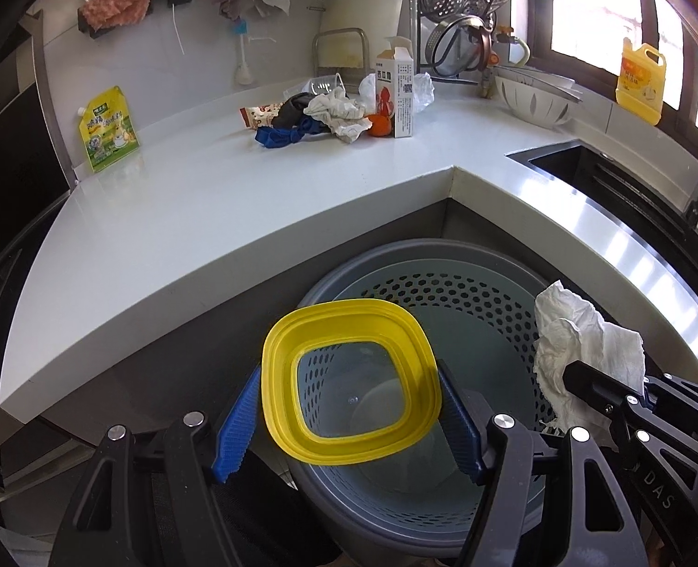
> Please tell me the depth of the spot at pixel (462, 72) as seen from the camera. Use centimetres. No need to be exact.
Its depth is about 53 cm.
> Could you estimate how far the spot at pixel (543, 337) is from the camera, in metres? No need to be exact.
0.14 m from the camera.
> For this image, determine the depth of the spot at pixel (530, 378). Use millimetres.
252 mm, roughly.
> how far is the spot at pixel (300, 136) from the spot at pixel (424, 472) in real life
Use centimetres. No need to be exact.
Roughly 46 cm in a straight line.
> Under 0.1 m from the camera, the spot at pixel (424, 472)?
no
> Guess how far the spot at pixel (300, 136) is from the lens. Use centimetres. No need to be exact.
I'd estimate 30 cm.
